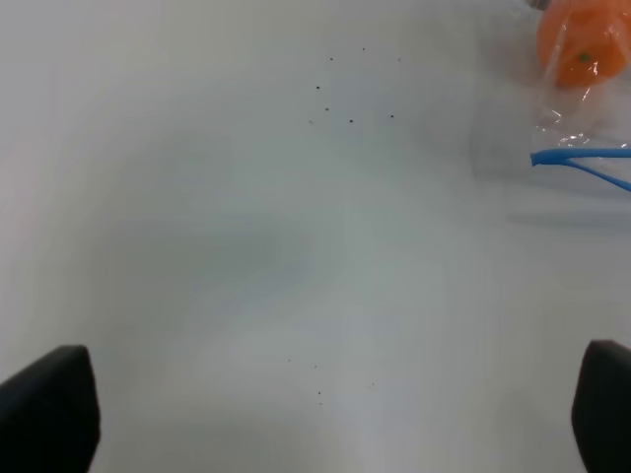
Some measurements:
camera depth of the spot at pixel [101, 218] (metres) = 0.435
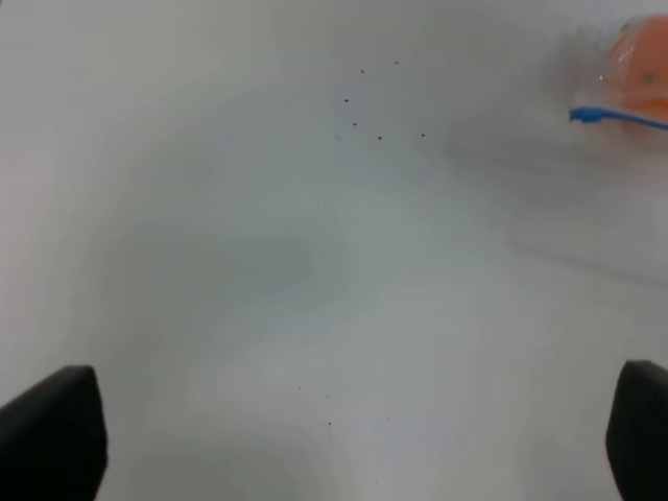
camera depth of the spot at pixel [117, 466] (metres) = 0.351
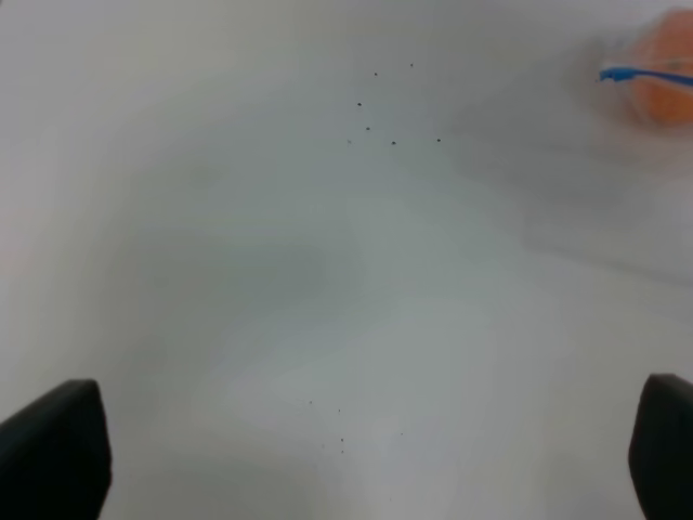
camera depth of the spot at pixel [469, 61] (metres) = 0.529
